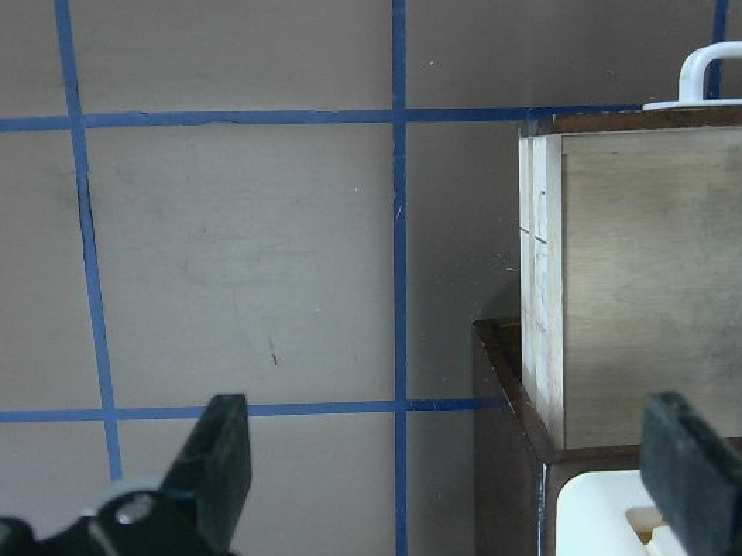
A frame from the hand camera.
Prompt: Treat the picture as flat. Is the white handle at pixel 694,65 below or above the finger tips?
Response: Above

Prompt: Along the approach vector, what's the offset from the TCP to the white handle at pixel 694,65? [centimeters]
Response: Around 21.3 cm

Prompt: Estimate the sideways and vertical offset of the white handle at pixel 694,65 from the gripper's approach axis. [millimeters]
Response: 140 mm right, 89 mm up

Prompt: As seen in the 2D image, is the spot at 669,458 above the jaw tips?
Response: No

